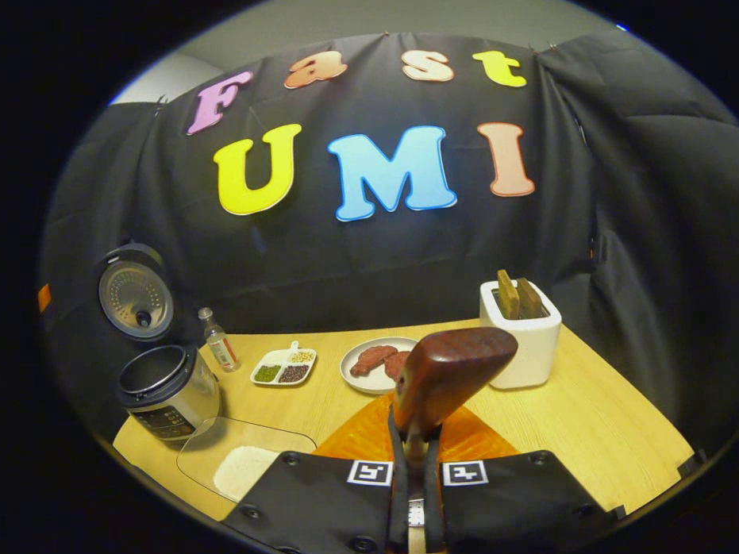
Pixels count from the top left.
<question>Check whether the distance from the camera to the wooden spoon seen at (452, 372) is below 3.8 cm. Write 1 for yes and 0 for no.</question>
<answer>0</answer>
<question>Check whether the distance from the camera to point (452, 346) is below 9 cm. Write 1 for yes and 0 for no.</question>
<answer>1</answer>
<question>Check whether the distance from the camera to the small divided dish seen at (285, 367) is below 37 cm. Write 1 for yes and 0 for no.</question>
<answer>0</answer>
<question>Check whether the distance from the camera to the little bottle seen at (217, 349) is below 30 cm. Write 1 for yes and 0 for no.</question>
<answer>0</answer>
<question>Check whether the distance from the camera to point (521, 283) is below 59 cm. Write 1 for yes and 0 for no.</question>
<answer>1</answer>
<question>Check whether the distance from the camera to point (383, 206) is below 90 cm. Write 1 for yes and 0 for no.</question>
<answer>1</answer>
